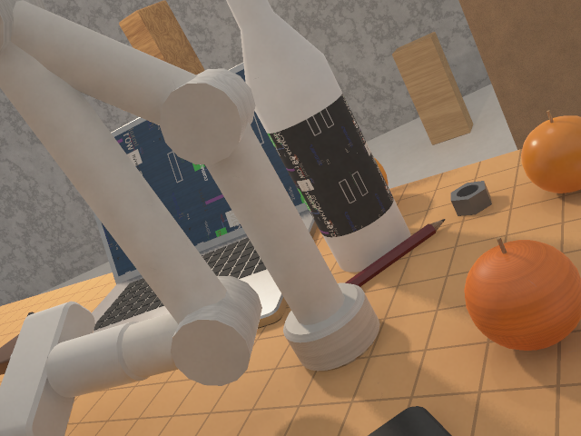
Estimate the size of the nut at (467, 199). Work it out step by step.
Actual size: about 3.2 cm
Edges: (454, 206), (487, 190)
Size in pixels = sqrt((487 - 454)^2 + (206 - 190)^2) = 37 px
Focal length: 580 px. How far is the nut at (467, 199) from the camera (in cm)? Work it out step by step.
Depth = focal length * actual size / size in pixels = 580 * 3.2 / 37 = 50.2 cm
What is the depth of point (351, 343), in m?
0.409
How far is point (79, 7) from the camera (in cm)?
358.6
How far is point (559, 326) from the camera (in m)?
0.311
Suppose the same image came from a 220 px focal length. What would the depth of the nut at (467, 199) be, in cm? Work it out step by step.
Depth = focal length * actual size / size in pixels = 220 * 3.2 / 37 = 19.0 cm
